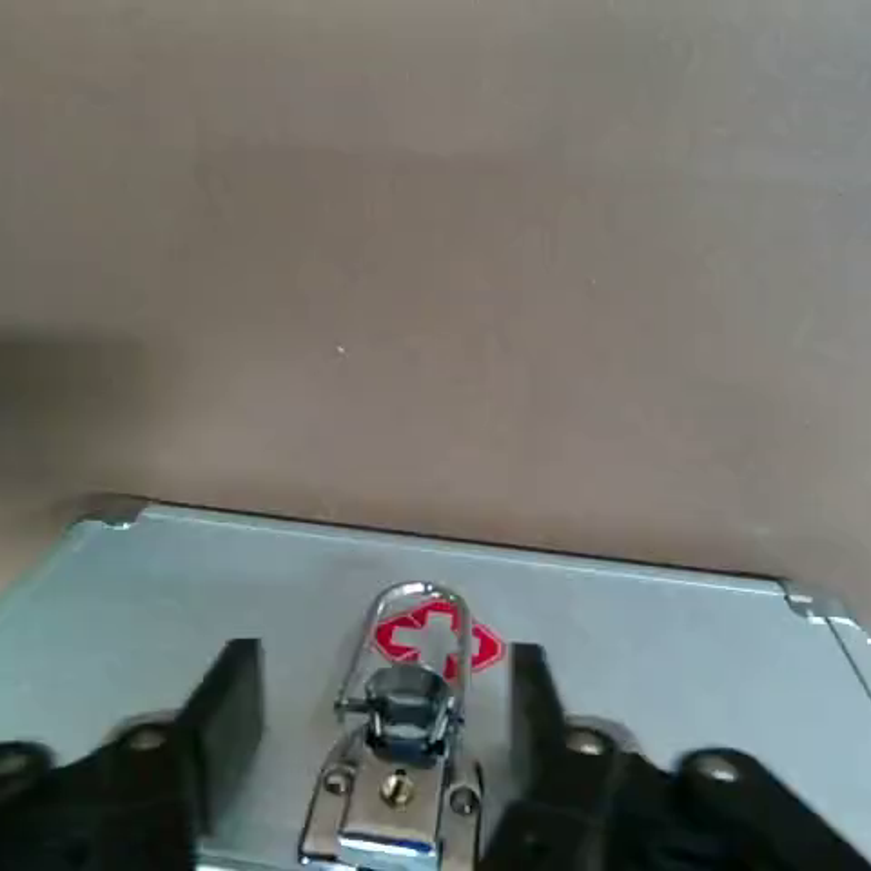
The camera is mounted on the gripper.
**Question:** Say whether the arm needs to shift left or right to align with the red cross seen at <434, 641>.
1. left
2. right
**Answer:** 2

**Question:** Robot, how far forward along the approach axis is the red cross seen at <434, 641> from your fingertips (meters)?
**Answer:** 0.021 meters

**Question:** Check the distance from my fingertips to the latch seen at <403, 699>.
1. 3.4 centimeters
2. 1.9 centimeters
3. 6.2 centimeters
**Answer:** 2

